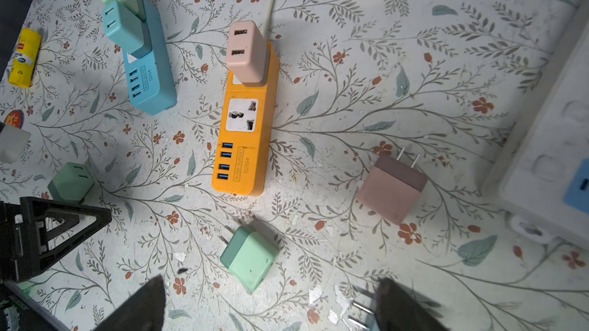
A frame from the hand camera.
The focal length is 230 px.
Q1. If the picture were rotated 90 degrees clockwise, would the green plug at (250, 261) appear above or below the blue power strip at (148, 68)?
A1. Below

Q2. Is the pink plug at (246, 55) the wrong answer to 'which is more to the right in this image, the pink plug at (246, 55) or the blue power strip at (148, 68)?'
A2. No

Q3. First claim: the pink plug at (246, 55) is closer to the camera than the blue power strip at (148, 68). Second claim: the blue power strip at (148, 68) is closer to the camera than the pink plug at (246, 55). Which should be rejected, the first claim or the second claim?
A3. The second claim

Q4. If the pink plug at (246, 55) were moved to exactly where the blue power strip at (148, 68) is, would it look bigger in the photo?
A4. No

